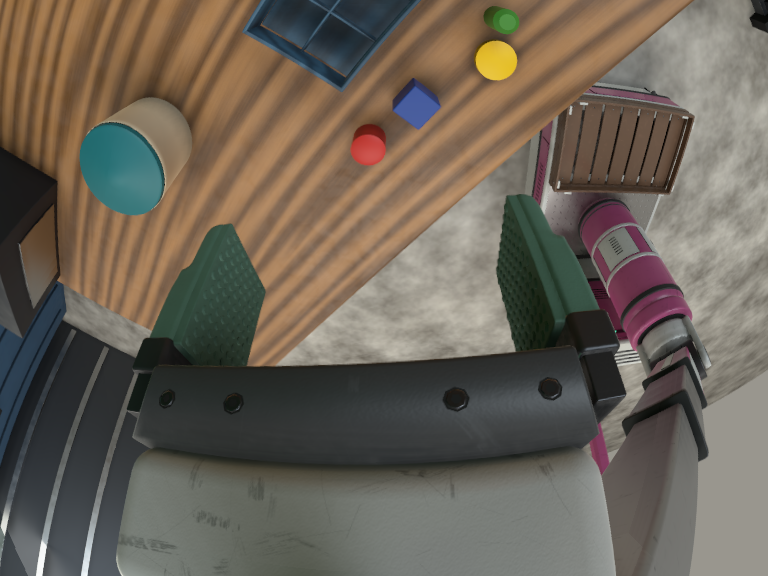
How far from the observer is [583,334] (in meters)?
0.072

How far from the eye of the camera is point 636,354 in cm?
110.1

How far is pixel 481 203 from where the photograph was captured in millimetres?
1488

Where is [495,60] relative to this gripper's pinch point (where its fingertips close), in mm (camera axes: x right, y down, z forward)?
(148, -277, 256)

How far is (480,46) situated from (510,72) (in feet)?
0.175

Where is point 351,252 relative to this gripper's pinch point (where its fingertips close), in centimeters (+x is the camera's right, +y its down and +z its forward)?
(-5.5, -5.1, 53.6)

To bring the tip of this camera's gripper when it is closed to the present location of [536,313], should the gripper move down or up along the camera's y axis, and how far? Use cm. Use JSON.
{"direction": "down", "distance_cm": 2.2}

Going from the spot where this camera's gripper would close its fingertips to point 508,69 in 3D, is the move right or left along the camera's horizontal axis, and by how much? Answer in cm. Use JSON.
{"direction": "right", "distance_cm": 16.8}

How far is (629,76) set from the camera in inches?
38.87

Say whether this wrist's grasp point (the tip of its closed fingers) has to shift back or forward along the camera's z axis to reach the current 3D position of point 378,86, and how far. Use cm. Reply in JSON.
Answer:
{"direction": "forward", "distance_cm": 30.7}

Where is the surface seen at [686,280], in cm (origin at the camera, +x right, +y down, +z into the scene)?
(197.8, -4.9, 179.0)

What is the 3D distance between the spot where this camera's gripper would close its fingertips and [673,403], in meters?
0.385

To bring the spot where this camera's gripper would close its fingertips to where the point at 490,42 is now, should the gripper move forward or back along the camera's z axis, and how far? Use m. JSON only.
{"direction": "forward", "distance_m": 0.241}

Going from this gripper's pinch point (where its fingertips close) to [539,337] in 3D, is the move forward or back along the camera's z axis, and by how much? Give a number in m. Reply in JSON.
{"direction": "back", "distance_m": 0.043}

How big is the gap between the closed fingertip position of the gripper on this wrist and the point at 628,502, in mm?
187

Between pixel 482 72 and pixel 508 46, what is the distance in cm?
5.1

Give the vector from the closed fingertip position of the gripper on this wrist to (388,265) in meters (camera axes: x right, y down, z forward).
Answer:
(0.027, -0.096, 1.646)

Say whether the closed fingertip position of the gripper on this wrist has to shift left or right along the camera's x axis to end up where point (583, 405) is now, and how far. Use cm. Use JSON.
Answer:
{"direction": "right", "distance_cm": 4.1}

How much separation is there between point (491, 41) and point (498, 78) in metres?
0.053

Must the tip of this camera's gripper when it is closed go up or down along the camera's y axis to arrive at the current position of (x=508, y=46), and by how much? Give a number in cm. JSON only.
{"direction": "up", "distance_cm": 29.4}
